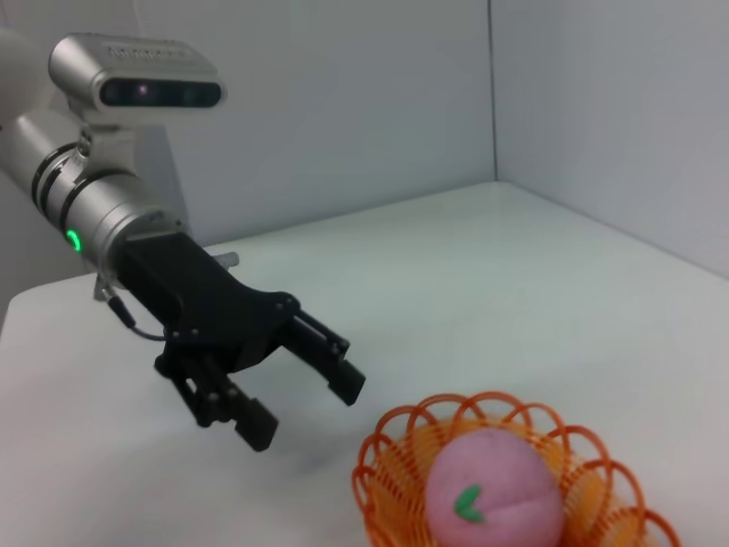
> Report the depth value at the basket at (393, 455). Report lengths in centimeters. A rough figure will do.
36 centimeters
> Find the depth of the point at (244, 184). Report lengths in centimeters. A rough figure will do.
80 centimeters
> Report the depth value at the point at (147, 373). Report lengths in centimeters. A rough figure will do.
54 centimeters
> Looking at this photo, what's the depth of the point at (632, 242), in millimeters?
649 millimeters
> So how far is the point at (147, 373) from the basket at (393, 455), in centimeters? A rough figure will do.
26 centimeters
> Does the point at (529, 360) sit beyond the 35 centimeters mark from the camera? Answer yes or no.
Yes
